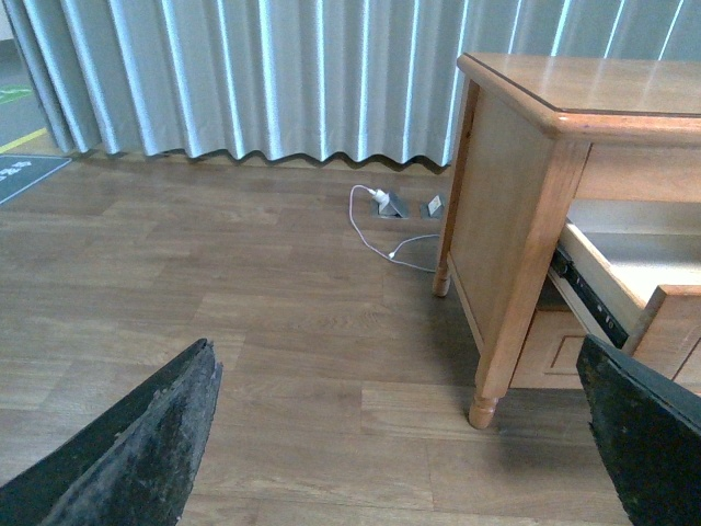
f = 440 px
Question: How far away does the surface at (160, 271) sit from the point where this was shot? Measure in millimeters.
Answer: 1078 millimeters

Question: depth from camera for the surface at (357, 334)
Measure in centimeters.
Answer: 90.9 centimeters

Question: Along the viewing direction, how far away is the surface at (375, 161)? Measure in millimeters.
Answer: 1770 millimeters

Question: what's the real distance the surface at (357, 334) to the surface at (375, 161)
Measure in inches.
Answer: 40.8 inches

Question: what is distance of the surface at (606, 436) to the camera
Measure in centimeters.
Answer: 8.9 centimeters

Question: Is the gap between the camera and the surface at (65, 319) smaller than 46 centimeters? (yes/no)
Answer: no

